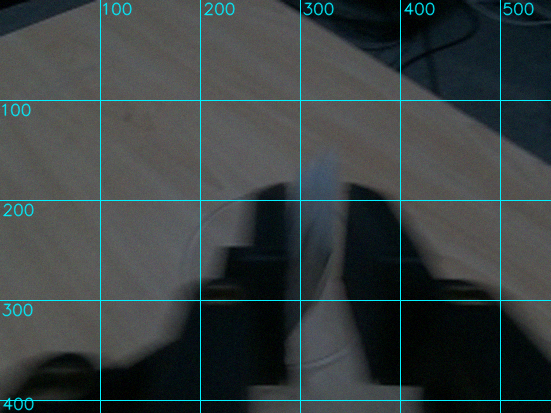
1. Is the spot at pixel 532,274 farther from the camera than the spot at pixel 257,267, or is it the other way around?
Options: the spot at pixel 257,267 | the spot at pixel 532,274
the spot at pixel 532,274
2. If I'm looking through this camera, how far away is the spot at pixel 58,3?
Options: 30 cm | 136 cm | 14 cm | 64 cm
136 cm
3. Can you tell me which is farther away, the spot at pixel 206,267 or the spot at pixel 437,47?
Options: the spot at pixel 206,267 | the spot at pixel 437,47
the spot at pixel 437,47
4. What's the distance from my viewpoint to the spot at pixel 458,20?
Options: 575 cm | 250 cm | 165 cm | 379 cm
165 cm
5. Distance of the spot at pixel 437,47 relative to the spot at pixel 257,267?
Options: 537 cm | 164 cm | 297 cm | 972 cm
164 cm
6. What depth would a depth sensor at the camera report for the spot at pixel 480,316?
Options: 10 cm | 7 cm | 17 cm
7 cm
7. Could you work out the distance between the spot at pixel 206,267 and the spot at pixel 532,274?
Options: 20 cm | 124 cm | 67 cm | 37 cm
20 cm
